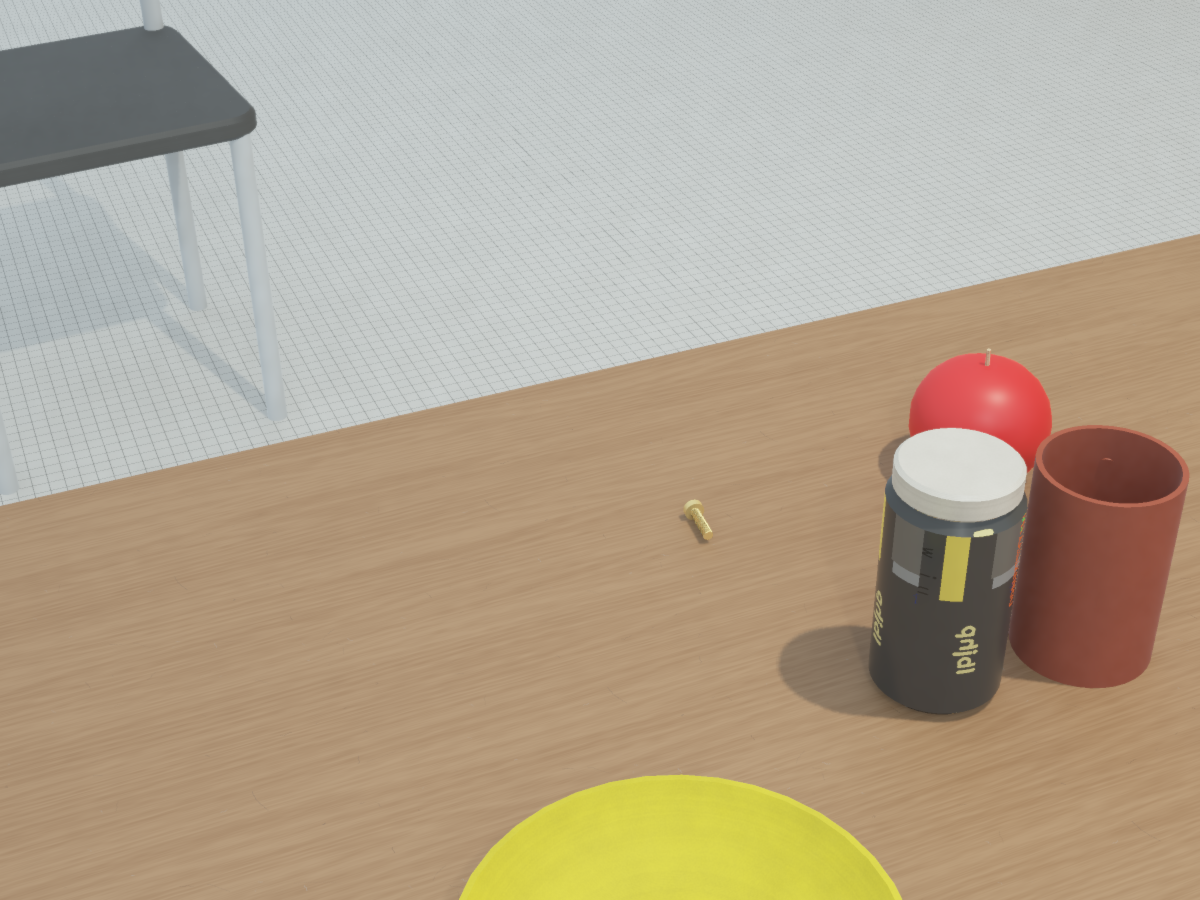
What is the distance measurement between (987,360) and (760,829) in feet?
1.154

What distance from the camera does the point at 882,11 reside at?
12.729ft

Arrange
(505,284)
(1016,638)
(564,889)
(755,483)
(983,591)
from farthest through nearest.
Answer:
(505,284)
(755,483)
(1016,638)
(983,591)
(564,889)

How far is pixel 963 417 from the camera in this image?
0.964 meters

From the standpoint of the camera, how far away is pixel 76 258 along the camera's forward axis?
9.420ft

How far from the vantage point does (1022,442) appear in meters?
0.966

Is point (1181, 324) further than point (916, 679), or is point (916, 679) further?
point (1181, 324)

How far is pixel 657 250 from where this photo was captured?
287.0cm

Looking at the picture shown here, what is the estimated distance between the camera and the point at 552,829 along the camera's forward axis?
2.433 feet

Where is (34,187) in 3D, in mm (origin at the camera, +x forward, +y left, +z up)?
(3118, 1039, 482)

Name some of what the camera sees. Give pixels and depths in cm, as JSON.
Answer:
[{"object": "mug", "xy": [1096, 554], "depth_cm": 81.5}, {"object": "bolt", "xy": [696, 515], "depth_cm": 97.5}]

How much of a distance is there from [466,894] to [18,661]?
318mm

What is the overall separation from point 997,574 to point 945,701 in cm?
7.6

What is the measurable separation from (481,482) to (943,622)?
1.065 feet

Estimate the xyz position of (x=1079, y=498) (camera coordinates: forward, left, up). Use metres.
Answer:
(0.804, -0.227, -0.023)

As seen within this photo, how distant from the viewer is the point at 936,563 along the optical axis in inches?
31.03

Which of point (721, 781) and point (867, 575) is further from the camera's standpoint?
point (867, 575)

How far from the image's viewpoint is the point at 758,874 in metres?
0.741
